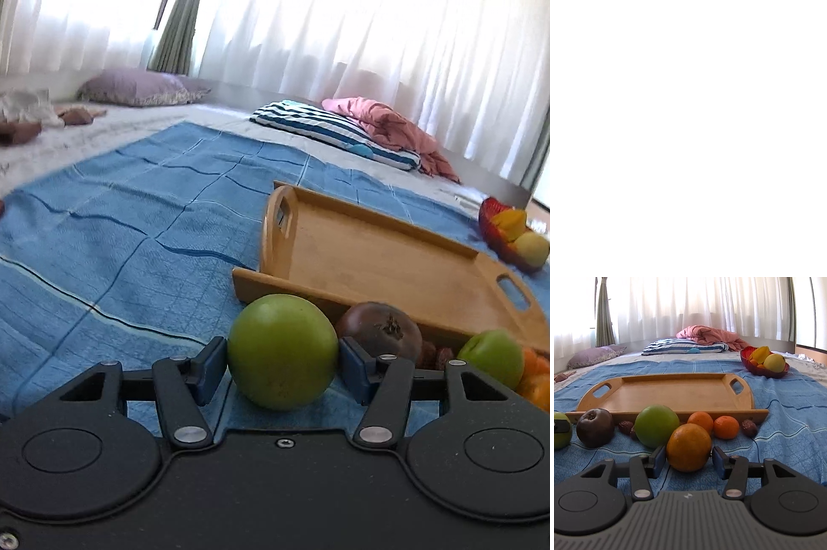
The range from the camera to the point at (235, 114) is 1.308 meters.
Relative to the camera, the blue blanket at (117, 253) sits at a depth of 0.238 meters.
Of the two, the empty wooden tray at (371, 258) and the green apple at (282, 351), the one nearest the camera is the green apple.
The vector from the empty wooden tray at (371, 258) to the green apple at (282, 351) has a length of 0.250 meters.
For the point at (415, 172) versus the point at (62, 245), closer to the camera is the point at (62, 245).
The point at (30, 182) is at a depth of 0.295 meters.
The distance from the camera to the point at (471, 34) exceeds that to the point at (145, 299) by 0.930 meters.
From the viewpoint of this photo, the point at (32, 168) is 0.345 meters away.
